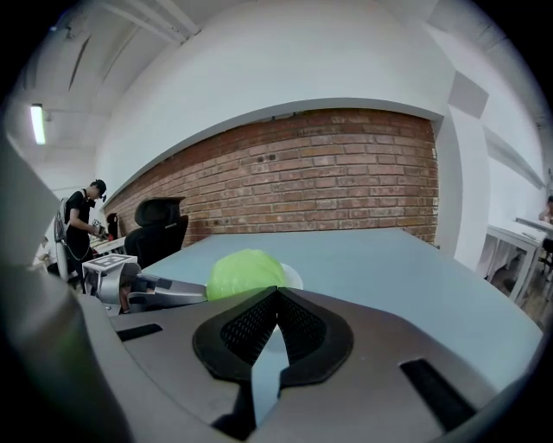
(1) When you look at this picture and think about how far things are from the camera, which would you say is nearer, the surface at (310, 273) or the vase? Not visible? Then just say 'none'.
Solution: none
